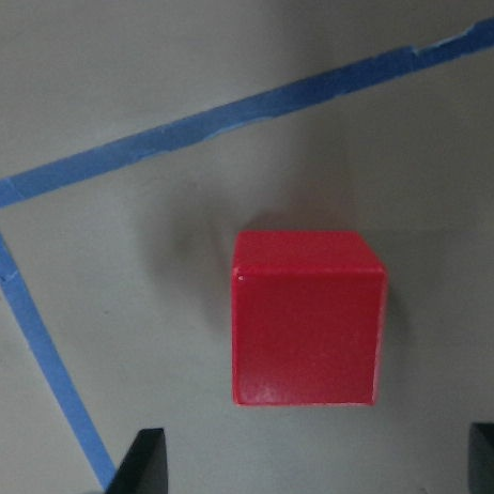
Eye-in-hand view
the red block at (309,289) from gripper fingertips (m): 0.05
